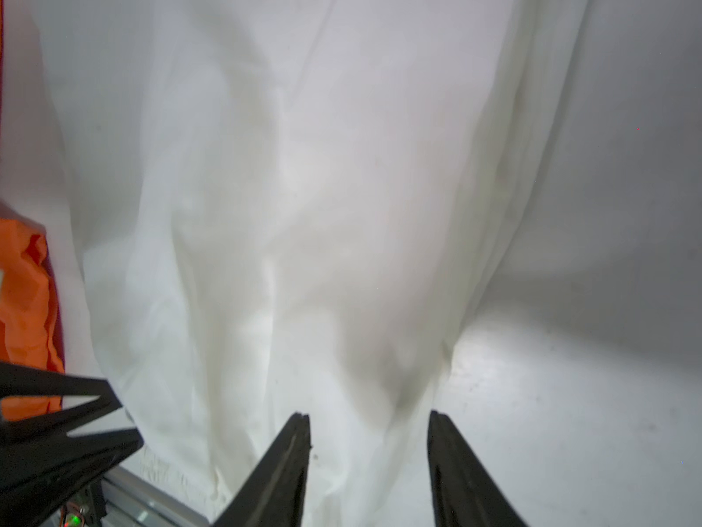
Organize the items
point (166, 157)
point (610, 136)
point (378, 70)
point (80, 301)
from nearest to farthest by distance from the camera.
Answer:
point (610, 136), point (378, 70), point (166, 157), point (80, 301)

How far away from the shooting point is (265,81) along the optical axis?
0.150 meters

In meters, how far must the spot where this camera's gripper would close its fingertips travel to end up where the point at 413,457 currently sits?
0.087

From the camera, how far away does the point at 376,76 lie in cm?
12.9

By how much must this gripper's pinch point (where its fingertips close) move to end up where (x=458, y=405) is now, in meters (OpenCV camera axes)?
(0.050, 0.015, 0.049)

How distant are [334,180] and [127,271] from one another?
18.8cm

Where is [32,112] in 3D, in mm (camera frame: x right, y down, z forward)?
(-262, -116, 252)

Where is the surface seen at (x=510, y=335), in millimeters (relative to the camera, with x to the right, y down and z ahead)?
(71, 30, 129)

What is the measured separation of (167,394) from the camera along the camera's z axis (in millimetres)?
226

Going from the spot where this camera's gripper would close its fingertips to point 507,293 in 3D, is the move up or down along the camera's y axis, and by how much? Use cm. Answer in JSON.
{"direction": "up", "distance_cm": 3.8}

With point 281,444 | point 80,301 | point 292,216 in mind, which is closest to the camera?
point 281,444

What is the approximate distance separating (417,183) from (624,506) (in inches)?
6.16

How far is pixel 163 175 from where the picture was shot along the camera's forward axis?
19.2cm

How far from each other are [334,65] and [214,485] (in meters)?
0.278

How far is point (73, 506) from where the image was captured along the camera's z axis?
0.346 meters

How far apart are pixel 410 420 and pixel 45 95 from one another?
0.347 meters

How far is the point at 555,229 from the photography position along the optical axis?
115 millimetres

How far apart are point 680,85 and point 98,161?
0.322 m

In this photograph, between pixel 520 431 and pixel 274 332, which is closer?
pixel 520 431

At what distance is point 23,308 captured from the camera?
0.295 meters

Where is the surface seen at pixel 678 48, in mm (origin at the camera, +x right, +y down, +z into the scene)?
(107, -65, 92)

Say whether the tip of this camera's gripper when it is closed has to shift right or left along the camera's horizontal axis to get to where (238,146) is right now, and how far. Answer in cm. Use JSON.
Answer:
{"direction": "left", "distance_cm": 6.5}

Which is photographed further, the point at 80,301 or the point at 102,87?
the point at 80,301

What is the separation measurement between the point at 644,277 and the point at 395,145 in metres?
0.107

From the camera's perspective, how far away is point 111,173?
0.219m

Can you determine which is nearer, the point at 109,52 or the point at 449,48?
the point at 449,48

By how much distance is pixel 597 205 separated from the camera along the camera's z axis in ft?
0.354
